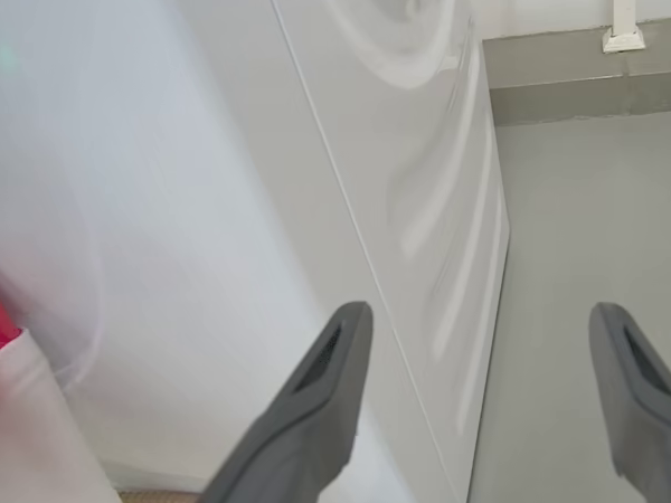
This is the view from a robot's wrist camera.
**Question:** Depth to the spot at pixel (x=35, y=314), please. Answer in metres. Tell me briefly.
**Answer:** Seen from the camera, the spot at pixel (x=35, y=314) lies at a depth of 0.340 m.

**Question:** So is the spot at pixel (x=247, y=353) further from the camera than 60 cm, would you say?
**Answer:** no

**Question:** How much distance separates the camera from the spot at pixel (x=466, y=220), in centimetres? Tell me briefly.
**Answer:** In this image, the depth of the spot at pixel (x=466, y=220) is roughly 47.1 cm.

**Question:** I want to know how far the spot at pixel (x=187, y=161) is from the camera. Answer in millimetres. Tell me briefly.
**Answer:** The camera is separated from the spot at pixel (x=187, y=161) by 200 mm.

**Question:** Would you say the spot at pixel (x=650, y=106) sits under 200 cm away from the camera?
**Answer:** yes

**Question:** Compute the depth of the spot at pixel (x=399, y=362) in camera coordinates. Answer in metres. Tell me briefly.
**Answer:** Along the camera's viewing axis, the spot at pixel (x=399, y=362) is 0.317 m out.

